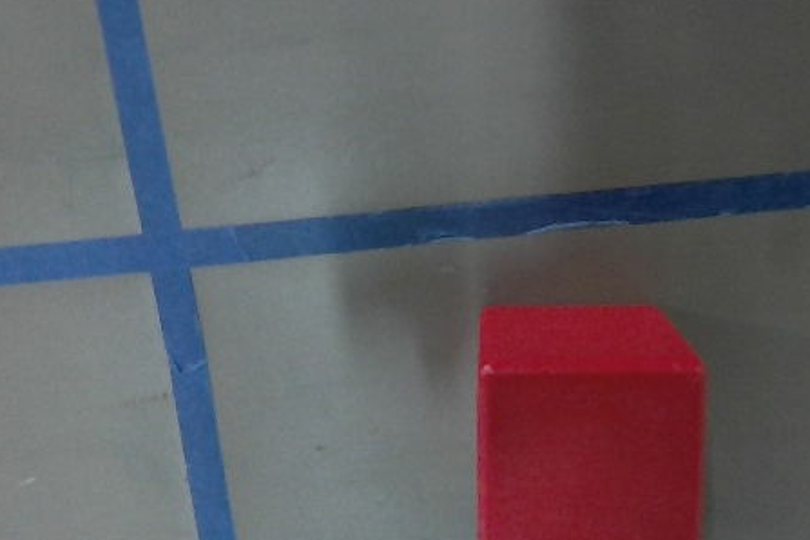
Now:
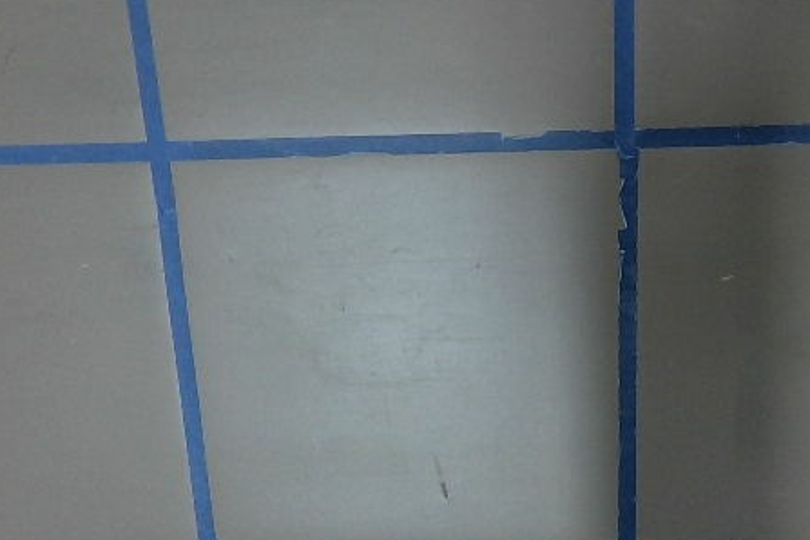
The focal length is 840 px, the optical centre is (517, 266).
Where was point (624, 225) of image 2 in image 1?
out of view
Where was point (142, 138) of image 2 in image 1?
[133, 228]
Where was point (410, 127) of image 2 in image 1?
[663, 170]
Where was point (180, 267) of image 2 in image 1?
[219, 468]
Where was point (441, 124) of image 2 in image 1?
[722, 159]
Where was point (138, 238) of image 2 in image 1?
[134, 420]
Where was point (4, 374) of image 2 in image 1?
out of view
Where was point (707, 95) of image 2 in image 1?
out of view
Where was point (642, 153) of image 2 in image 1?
out of view
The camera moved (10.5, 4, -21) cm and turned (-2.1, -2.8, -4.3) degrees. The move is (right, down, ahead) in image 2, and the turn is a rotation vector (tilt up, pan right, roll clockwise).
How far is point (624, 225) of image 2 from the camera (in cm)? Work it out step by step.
Match in image 1: out of view, so can't triangulate
Estimated depth ~ 43.5 cm
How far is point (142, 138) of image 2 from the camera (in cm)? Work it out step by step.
Match in image 1: (133, 228)
Lens distortion: small
With the camera's turn undone = (133, 228) rotated by (2.1, 2.8, 4.3) degrees = (185, 172)
Shift in x = 185 - 142 = 43 px
Pixels from centre = 185 - 517 = -332 px
Depth = (focal length * move right - pixels from centre * move ahead) / shift = (840 * 10.5 - (-332) * (-21)) / 43 = (8820 - 6972) / 43 = 1848 / 43 = 43.0 cm
